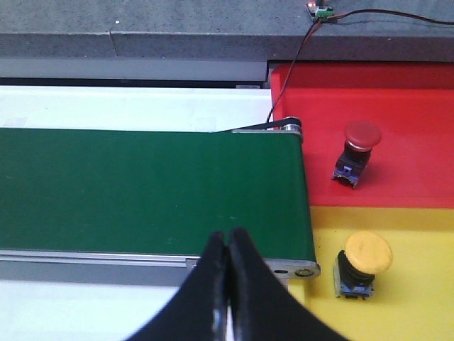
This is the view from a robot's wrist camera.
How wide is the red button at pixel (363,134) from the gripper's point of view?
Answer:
36 millimeters.
